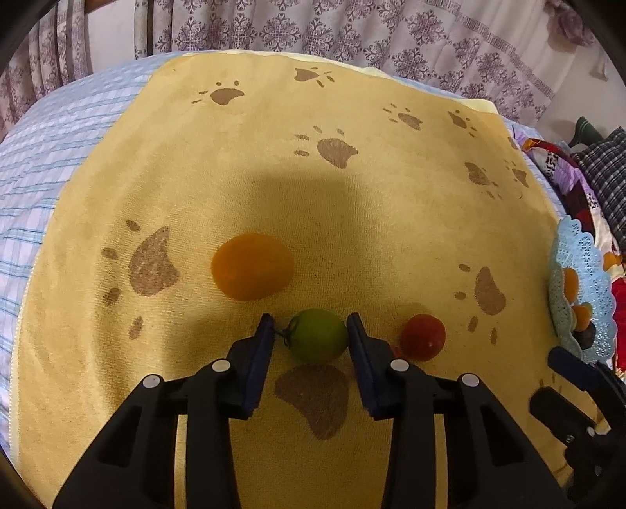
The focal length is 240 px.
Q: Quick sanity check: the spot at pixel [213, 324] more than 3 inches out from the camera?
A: yes
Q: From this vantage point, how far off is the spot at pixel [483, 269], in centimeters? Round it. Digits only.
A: 17
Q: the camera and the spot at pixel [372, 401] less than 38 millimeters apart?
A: no
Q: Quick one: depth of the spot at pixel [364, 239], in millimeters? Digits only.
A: 162
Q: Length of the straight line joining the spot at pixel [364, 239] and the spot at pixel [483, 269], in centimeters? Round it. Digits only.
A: 12
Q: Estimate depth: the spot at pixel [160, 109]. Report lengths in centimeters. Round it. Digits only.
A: 19
